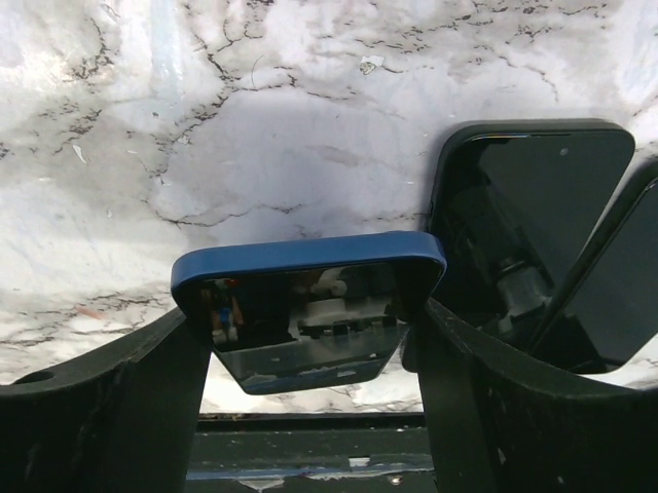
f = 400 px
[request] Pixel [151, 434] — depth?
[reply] 93 millimeters
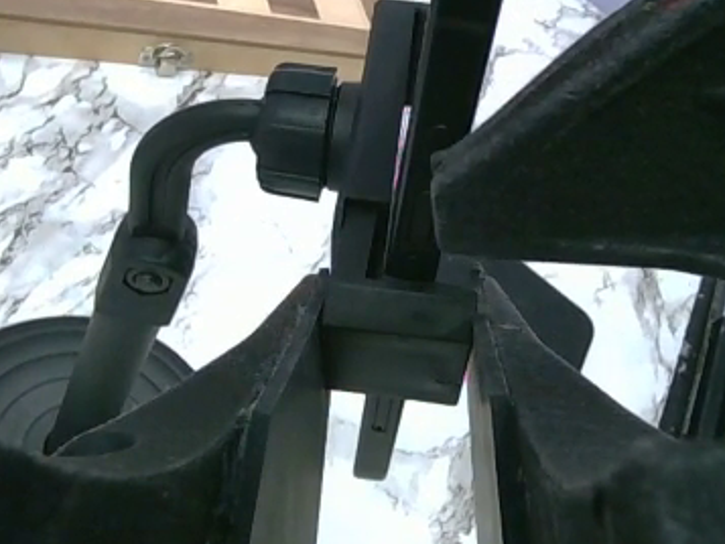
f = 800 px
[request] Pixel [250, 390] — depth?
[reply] 95 millimeters
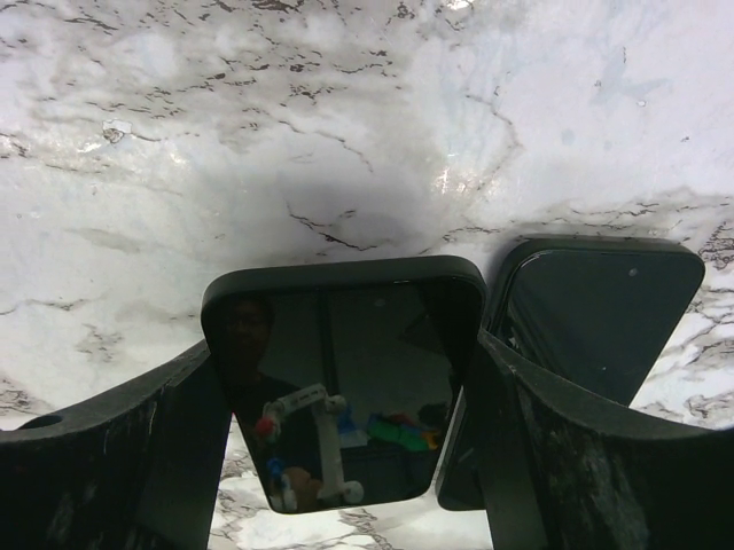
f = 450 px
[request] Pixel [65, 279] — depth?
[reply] 137 millimeters
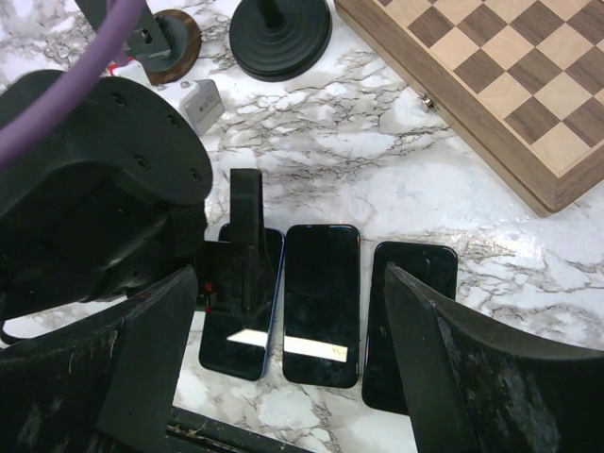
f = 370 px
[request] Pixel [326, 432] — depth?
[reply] 333 millimeters
